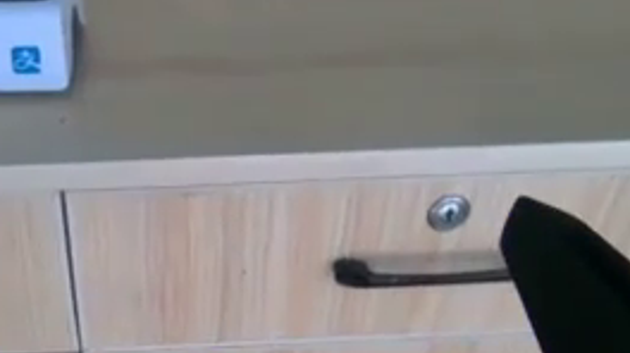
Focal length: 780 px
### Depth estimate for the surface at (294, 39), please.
578 mm

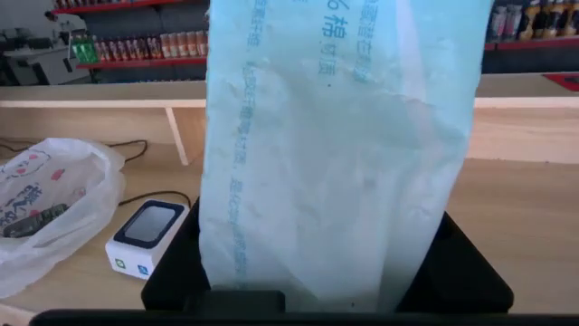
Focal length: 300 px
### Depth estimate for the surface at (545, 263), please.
417 mm

